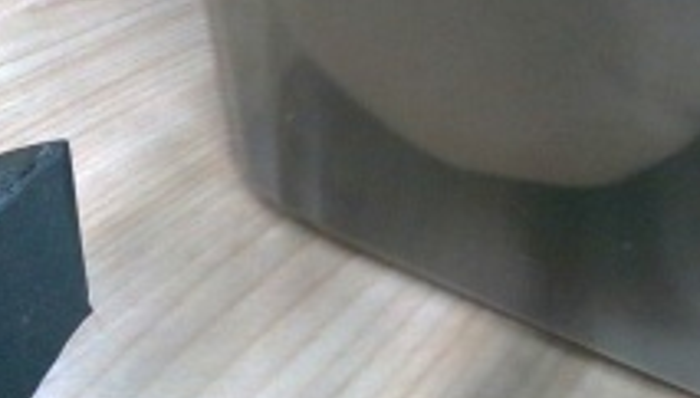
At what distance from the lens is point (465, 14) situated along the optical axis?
0.10 metres

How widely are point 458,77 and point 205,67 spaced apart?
0.357ft

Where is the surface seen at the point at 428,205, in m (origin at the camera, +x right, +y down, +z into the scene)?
(0.015, 0.001, 0.137)

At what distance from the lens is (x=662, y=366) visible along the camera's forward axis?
0.487 ft

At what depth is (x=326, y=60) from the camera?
11.5cm

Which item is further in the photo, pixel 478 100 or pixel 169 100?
pixel 169 100

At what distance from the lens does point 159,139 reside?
0.18m

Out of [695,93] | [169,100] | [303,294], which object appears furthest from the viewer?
[169,100]

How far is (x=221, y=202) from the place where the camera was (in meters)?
0.17

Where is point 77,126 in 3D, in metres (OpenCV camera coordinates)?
(-0.068, -0.018, 0.178)

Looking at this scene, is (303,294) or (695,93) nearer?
(695,93)

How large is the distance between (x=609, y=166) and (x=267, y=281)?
0.08 m

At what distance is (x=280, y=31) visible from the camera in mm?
116

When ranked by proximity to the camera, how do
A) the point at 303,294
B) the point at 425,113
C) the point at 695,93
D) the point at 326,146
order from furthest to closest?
the point at 303,294 → the point at 326,146 → the point at 425,113 → the point at 695,93

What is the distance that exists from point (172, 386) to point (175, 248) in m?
0.03

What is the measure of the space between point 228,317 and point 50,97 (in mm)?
78

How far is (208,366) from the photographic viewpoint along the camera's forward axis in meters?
0.15

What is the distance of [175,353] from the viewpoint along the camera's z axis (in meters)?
0.15

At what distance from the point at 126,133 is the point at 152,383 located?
0.07 meters

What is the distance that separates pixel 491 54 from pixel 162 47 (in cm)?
12.5

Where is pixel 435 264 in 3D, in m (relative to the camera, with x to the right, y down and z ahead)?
(0.019, 0.014, 0.156)

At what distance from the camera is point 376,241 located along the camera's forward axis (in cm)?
16.0

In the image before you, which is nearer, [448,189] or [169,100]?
[448,189]
